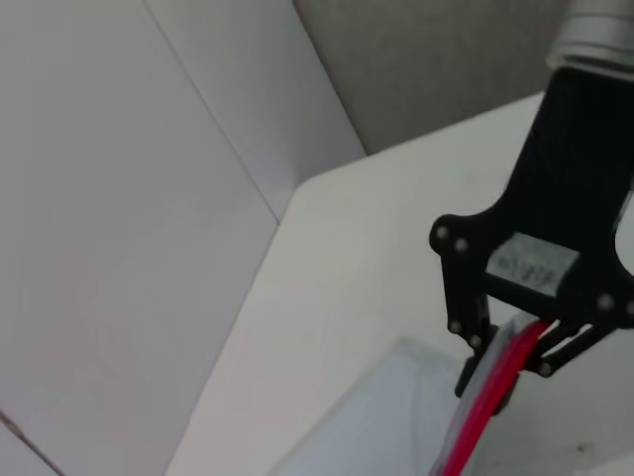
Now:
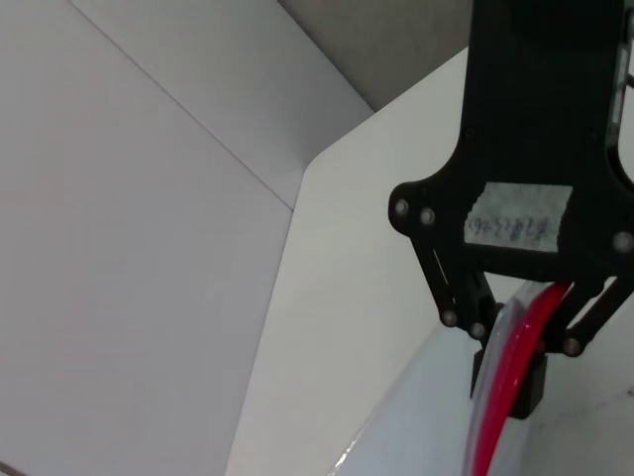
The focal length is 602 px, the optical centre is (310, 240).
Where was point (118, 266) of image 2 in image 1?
[119, 233]
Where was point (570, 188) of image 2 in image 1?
[577, 253]
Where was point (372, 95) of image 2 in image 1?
[369, 137]
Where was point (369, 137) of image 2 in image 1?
[363, 174]
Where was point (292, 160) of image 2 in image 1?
[287, 177]
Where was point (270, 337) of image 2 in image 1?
[237, 333]
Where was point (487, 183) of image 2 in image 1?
[516, 232]
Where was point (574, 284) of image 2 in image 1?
[558, 322]
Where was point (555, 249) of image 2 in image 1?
[553, 294]
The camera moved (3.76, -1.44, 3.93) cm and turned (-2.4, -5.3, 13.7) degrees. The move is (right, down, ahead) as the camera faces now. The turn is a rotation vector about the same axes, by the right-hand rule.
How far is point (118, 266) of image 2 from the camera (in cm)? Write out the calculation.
Same point in image 1: (119, 233)
Lens distortion: small
With the camera's turn undone = (119, 233) rotated by (2.4, 5.3, -13.7) degrees = (179, 246)
Disparity in x = 179 - 118 = 61 px
Pixels from centre = 179 - 310 = -131 px
Depth = (focal length * move right - pixels from centre * move ahead) / disparity = (602 * 3.76 - (-131) * 3.93) / 61 = (2263.52 - (-514.83)) / 61 = 2778.35 / 61 = 45.5 cm
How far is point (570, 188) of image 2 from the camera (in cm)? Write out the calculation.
Same point in image 1: (577, 253)
Lens distortion: small
With the camera's turn undone = (577, 253) rotated by (2.4, 5.3, -13.7) degrees = (639, 154)
Disparity in x = 639 - 570 = 69 px
Pixels from centre = 639 - 310 = 329 px
Depth = (focal length * move right - pixels from centre * move ahead) / disparity = (602 * 3.76 - 329 * 3.93) / 69 = (2263.52 - 1292.97) / 69 = 970.55 / 69 = 14.1 cm
